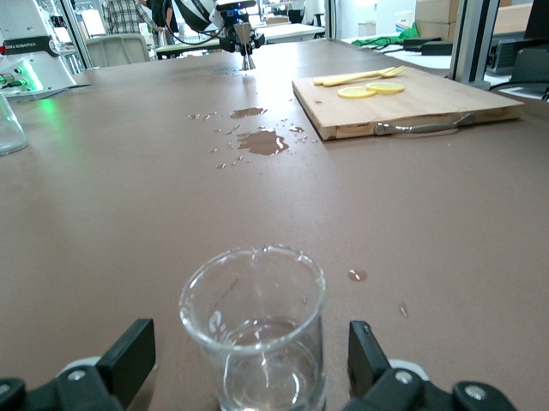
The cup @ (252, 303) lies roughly 2.0 centimeters from the fingertips.
